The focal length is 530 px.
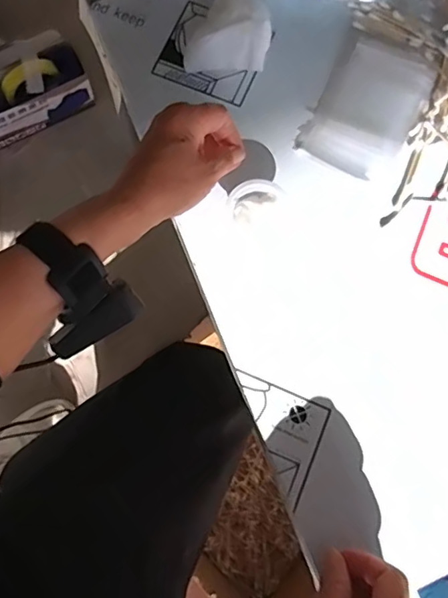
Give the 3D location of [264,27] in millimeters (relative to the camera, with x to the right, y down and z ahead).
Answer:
(35, -236, 448)

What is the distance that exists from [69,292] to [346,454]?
25.5 centimetres

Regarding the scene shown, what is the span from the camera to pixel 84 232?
1.114 ft

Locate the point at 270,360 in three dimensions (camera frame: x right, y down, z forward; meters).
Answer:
(0.038, 0.050, 0.446)

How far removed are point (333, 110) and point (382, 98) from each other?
0.150 feet

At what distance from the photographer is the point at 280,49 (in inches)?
19.51

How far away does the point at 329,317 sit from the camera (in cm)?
44.7

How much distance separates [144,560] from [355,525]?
0.164 metres

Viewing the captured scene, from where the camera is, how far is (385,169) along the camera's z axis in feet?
1.576

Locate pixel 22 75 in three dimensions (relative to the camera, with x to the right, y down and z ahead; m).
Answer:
(-0.330, -0.366, 0.825)

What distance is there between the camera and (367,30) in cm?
50.5

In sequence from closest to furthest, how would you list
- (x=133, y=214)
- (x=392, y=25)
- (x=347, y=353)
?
(x=133, y=214) → (x=347, y=353) → (x=392, y=25)

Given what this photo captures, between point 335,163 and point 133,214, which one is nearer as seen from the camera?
point 133,214

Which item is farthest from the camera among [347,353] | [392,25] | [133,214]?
[392,25]

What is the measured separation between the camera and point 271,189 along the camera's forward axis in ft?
1.465

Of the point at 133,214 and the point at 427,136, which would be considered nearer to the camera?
the point at 133,214

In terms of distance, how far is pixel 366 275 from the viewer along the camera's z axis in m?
0.460

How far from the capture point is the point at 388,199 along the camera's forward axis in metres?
0.476

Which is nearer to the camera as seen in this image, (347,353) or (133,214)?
(133,214)

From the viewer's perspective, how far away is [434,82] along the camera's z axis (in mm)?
490

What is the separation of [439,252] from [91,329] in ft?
1.000

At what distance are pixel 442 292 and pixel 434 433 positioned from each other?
0.384 feet

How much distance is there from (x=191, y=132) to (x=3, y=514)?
0.317 meters
